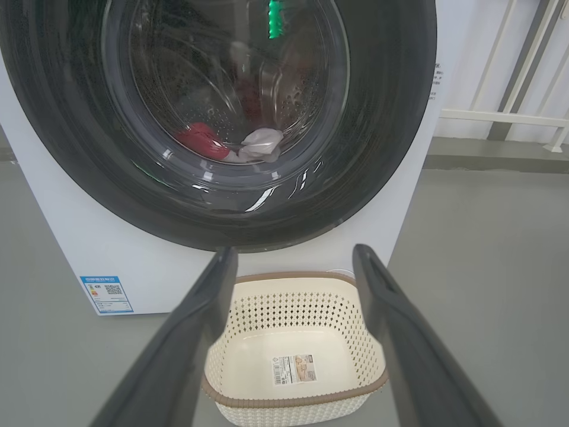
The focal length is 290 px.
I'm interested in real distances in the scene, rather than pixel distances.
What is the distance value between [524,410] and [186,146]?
799 millimetres

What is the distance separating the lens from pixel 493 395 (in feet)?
1.669

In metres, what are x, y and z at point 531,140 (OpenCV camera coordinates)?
(1.447, -0.432, 1.605)

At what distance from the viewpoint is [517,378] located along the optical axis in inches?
21.24

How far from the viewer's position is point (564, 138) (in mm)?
1480

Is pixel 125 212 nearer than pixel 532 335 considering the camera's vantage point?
Yes

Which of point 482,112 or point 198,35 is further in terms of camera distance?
point 482,112

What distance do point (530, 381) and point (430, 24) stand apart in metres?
0.689

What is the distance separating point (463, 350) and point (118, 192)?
0.729m

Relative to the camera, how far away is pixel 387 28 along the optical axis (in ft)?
1.064

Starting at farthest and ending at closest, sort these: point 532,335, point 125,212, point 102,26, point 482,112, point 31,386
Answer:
1. point 482,112
2. point 532,335
3. point 31,386
4. point 125,212
5. point 102,26

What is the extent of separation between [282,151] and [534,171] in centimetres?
161.6

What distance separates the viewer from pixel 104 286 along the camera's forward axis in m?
0.561

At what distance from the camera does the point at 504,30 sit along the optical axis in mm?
1198

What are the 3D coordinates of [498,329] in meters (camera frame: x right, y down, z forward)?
(0.510, 0.276, 0.638)

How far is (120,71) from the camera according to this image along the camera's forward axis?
0.390m

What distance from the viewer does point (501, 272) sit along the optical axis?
804mm

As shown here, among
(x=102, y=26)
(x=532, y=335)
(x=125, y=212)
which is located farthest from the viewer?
(x=532, y=335)

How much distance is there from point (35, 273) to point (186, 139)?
1.952 ft

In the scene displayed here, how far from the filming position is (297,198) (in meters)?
0.442

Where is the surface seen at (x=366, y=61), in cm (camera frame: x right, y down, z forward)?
(10.0, -18.4, 35.1)

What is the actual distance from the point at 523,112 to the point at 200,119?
1780 millimetres
